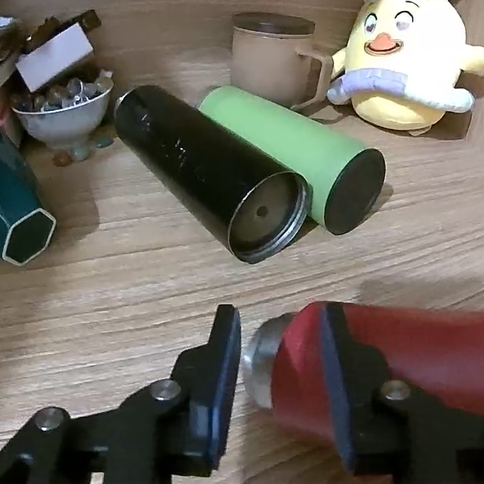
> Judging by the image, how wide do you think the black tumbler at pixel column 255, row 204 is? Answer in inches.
2.2
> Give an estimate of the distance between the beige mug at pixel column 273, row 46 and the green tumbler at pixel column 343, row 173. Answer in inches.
7.8
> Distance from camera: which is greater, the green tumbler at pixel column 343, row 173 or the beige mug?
beige mug
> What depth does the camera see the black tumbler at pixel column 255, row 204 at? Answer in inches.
9.0
